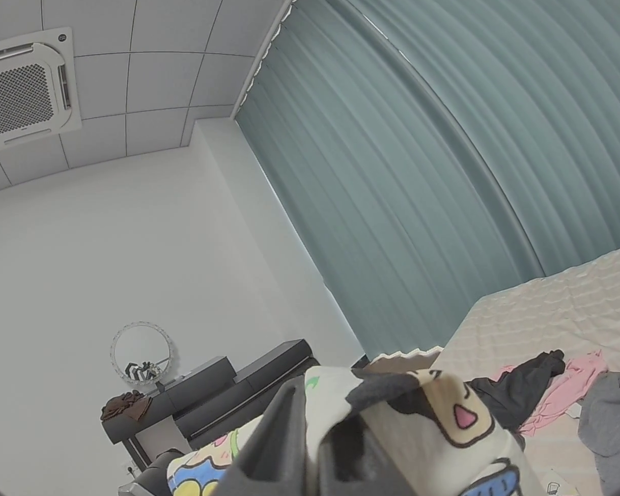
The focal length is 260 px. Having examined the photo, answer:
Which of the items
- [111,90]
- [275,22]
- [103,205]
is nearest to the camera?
[111,90]

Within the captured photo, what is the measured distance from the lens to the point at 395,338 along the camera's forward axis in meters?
2.068

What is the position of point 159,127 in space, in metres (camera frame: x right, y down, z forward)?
(-1.480, -1.183, 2.221)

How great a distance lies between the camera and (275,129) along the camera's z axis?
7.485 ft

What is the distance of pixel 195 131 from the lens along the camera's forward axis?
2502 millimetres

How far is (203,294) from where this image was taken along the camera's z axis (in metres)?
2.208

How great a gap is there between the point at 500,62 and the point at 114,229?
2983mm

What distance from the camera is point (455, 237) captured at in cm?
146.3

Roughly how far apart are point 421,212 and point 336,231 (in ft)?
2.478

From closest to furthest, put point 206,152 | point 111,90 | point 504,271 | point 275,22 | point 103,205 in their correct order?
point 504,271, point 111,90, point 275,22, point 103,205, point 206,152

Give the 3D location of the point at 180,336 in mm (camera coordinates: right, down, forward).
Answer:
(-1065, 733, 1975)

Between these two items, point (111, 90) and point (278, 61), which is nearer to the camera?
point (111, 90)

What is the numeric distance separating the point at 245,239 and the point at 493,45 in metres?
2.269

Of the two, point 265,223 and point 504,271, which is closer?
point 504,271

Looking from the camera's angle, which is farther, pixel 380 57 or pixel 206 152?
pixel 206 152

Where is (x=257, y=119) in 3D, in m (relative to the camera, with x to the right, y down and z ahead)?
(-0.513, -1.272, 2.415)

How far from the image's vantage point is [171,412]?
4.779ft

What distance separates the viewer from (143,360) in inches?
68.41

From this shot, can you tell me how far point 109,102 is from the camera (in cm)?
161.4

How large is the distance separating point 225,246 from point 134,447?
1.845 m

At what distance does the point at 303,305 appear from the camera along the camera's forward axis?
2.268 m

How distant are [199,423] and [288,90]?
2.641 meters

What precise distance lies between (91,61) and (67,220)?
1360mm
